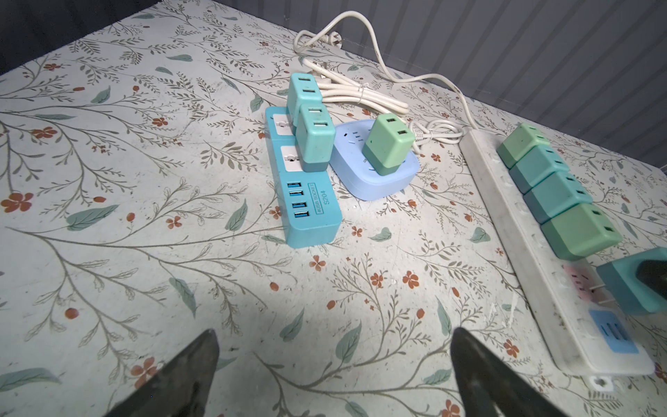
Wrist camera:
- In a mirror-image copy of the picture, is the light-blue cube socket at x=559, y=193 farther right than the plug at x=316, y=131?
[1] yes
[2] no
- 2
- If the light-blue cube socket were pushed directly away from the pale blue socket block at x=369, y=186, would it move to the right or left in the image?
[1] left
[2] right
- 2
